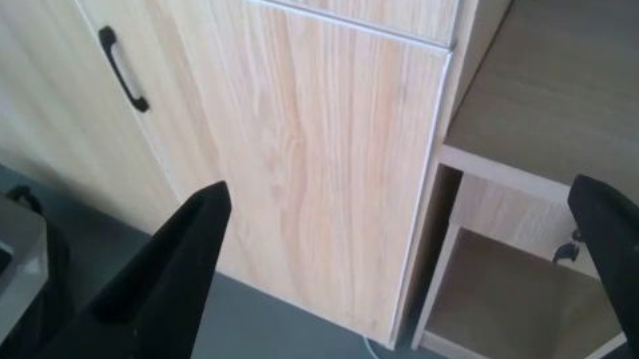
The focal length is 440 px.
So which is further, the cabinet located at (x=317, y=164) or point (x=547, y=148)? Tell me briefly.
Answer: The cabinet located at (x=317, y=164), it's more distant.
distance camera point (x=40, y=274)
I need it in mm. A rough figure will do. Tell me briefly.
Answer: The camera is 958 millimeters from point (x=40, y=274).
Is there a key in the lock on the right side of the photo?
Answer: Yes, it looks like there is.
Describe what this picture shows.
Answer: Two dark gripper fingers reach in from the edges in front of light wood-grain furniture with a black handle, open shelving and a small drawer, standing on a dark grey floor.
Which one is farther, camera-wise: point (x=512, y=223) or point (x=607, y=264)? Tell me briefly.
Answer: Point (x=512, y=223) is farther.
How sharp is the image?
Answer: The image is a little soft and blurry, without much fine detail.
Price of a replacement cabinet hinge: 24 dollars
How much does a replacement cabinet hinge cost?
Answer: A replacement cabinet hinge costs 24 dollars.
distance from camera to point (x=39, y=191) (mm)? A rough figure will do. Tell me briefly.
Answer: Depth: 1250 millimeters.
